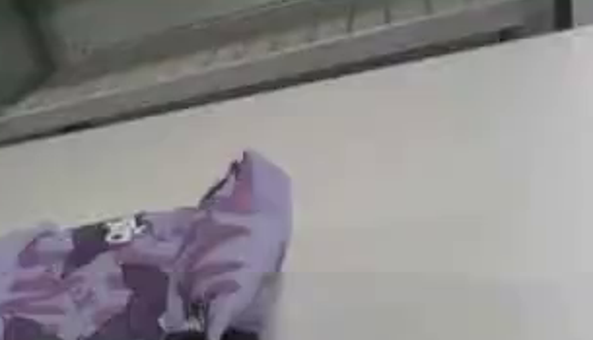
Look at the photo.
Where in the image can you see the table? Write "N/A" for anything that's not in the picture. [580, 228]
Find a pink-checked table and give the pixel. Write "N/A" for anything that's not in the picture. N/A
